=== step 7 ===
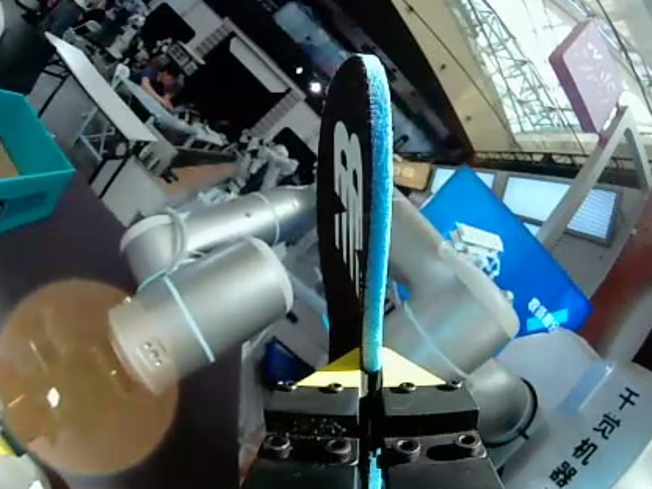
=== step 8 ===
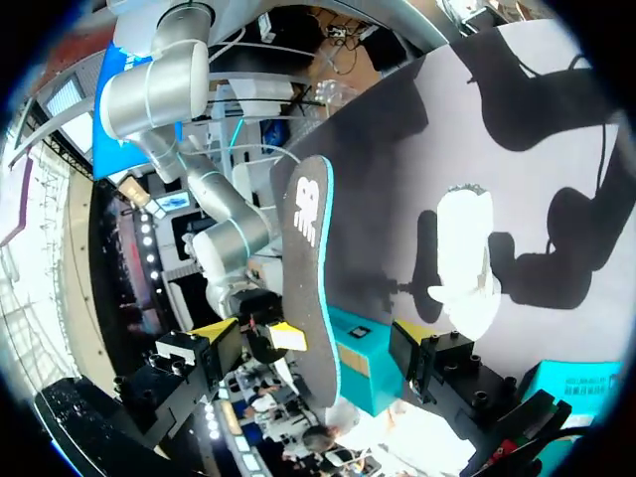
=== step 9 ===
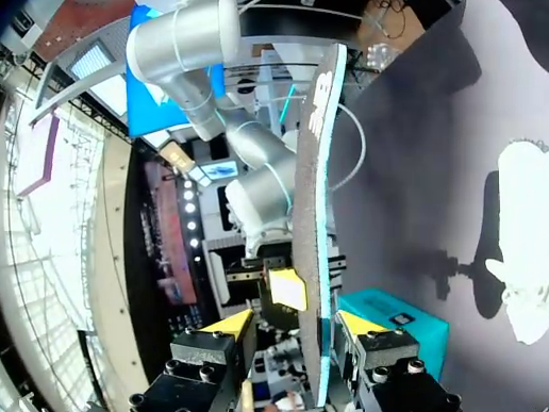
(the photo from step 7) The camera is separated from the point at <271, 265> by 33.0 cm.
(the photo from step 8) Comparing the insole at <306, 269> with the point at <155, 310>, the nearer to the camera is the insole at <306, 269>.
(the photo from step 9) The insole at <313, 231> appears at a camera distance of 11.6 cm.
